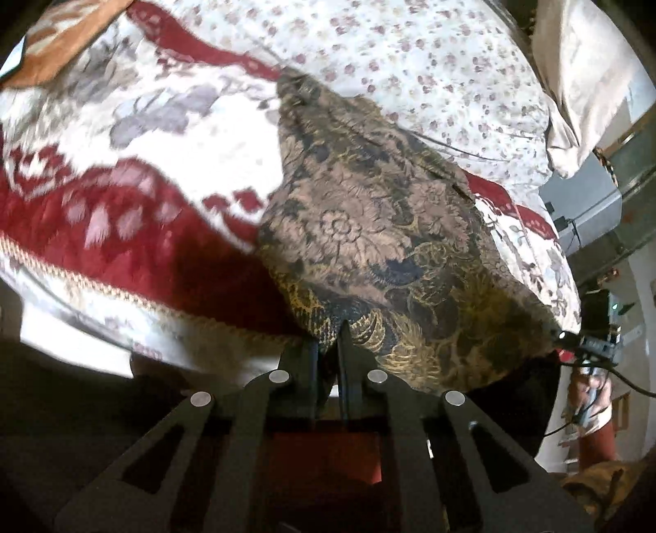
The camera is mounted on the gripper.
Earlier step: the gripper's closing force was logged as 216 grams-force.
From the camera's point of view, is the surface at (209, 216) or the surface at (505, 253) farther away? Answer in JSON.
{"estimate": "surface at (505, 253)"}
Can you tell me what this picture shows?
A dark gripper is at a piece of dark floral fabric lying on patterned bedding, while a person's hand holds a device off to the right.
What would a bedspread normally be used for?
It is used to cover a bed.
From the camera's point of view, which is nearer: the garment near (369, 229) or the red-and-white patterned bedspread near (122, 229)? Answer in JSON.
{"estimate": "red-and-white patterned bedspread"}
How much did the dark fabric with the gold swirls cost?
The photo can't tell me that.
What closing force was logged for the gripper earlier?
It was logged as 216 grams-force.
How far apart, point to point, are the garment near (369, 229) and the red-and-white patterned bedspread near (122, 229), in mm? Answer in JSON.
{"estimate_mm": 207}
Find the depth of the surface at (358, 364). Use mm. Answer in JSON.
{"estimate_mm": 89}
